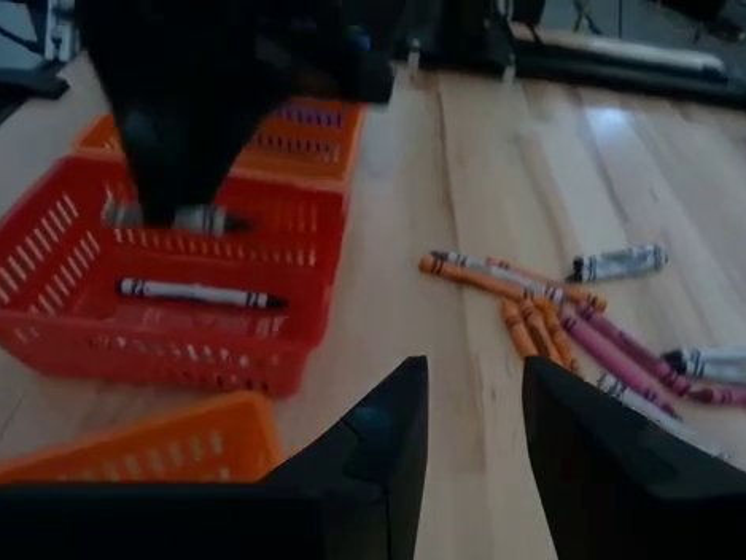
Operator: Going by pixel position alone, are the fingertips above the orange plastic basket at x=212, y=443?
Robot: yes
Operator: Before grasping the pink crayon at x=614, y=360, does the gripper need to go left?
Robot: no
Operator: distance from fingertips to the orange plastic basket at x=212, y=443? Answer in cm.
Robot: 12.9cm
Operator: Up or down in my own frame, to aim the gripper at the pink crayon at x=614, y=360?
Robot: down
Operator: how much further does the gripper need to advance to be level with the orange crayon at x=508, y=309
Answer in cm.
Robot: 19.8cm
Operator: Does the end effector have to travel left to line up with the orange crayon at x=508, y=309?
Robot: no
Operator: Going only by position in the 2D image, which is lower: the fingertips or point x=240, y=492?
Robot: point x=240, y=492
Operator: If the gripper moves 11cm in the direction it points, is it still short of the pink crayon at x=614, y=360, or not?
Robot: yes
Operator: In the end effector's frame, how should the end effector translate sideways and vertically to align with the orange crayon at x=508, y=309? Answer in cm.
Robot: 4.1cm right; 6.8cm down
